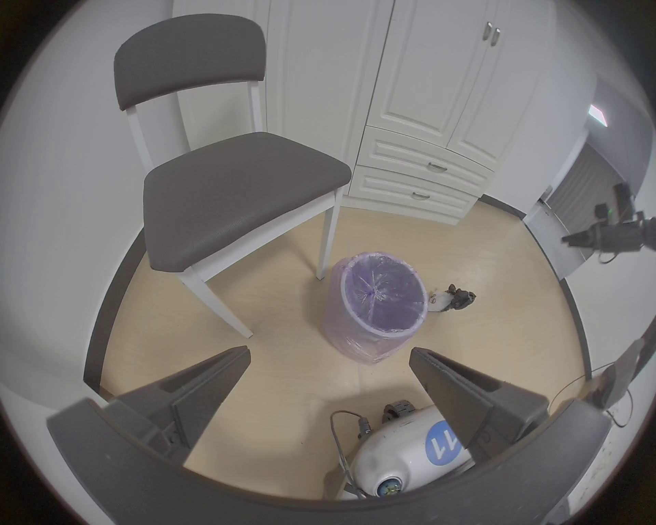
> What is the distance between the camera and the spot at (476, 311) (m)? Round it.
Around 0.68 m.
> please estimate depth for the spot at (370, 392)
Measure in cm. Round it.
Around 47 cm.
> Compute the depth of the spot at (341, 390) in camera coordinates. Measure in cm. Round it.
Around 47 cm.
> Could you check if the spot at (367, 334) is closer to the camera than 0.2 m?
No.
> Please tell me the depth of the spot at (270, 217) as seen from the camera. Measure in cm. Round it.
Around 25 cm.
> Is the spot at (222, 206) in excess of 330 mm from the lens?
No.
